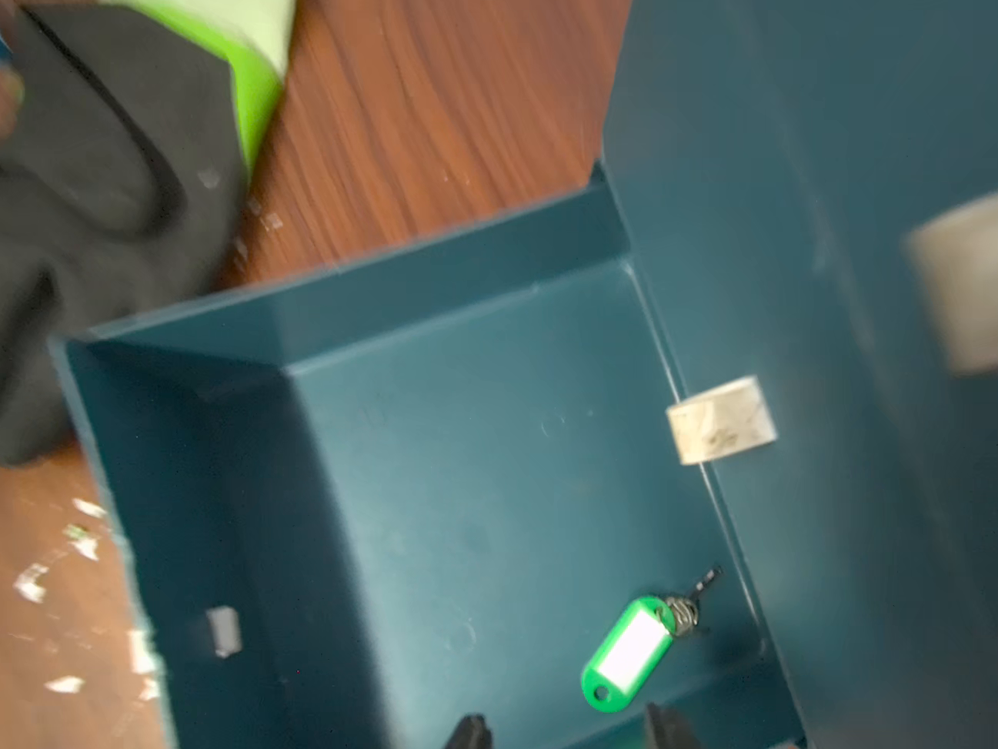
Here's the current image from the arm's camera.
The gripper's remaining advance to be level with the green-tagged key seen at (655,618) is 10.3 centimetres.
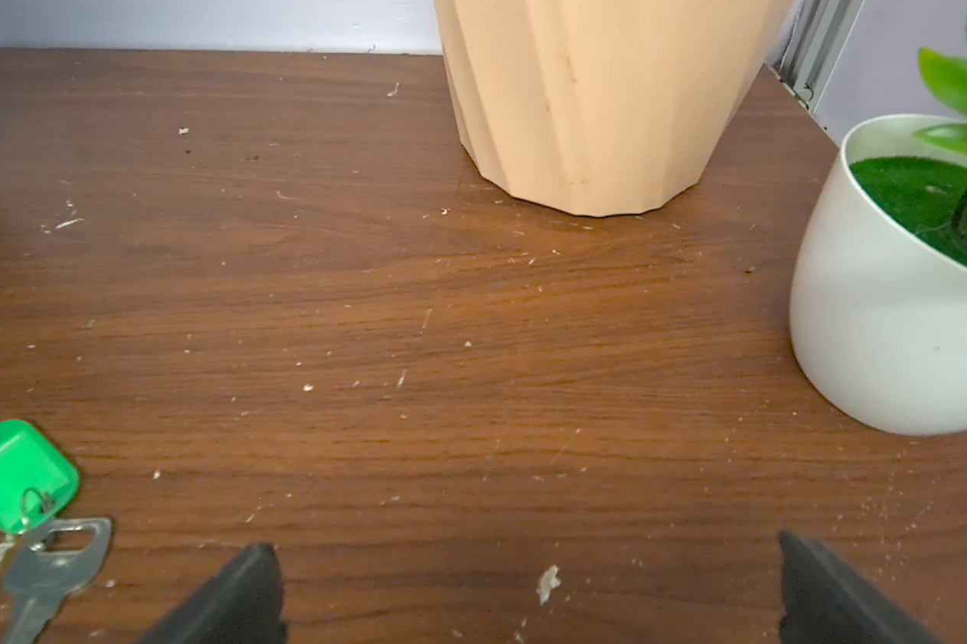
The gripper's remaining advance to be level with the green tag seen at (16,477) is 6.4 centimetres.
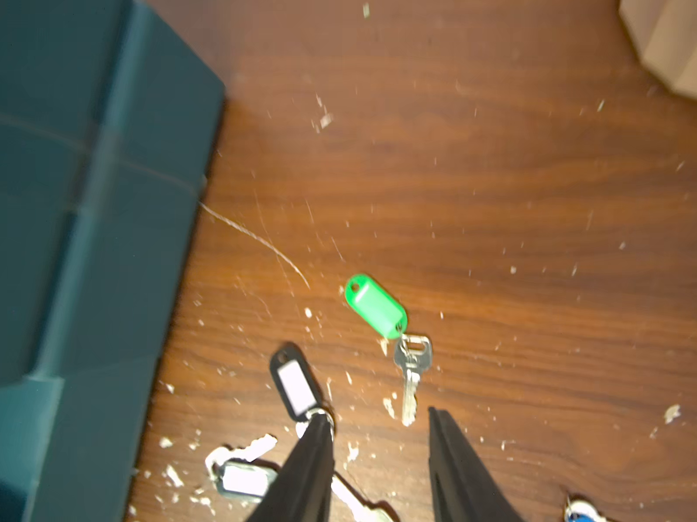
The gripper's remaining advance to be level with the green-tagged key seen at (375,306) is 10.5 centimetres.
